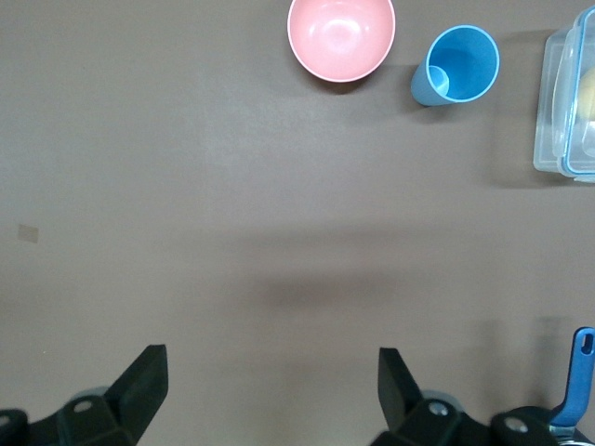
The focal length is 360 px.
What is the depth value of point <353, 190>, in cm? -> Close to 53.1 cm.
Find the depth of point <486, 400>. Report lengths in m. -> The camera is 0.581 m from point <486, 400>.
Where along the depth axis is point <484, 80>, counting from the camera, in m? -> The camera is 0.424 m from point <484, 80>.
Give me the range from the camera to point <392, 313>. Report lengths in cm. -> I'd estimate 55.9 cm.
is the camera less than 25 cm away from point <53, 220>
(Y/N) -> N.
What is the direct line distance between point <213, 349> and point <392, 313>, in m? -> Somewhere around 0.289 m.
